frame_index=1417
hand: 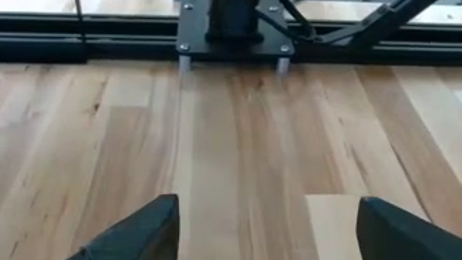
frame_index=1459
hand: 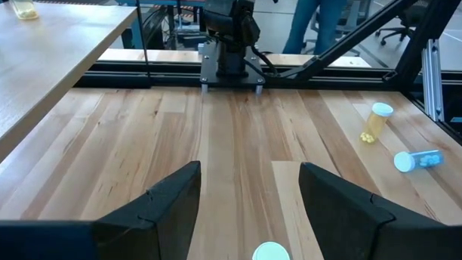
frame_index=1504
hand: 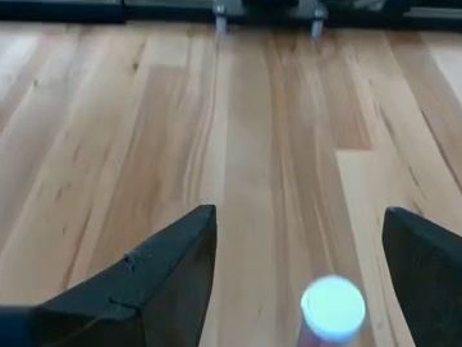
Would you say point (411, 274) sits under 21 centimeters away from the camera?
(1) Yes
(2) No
1
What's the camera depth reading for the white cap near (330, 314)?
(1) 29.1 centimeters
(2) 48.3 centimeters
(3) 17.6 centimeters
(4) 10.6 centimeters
3
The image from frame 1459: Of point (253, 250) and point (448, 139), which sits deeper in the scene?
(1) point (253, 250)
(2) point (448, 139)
2
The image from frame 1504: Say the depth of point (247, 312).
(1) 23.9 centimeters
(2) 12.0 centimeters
1
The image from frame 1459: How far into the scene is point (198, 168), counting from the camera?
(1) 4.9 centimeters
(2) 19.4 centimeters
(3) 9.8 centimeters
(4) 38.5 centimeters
3
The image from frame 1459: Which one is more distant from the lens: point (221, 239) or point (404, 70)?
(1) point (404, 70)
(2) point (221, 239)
1
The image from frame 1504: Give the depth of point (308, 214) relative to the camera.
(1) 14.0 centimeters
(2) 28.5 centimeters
2
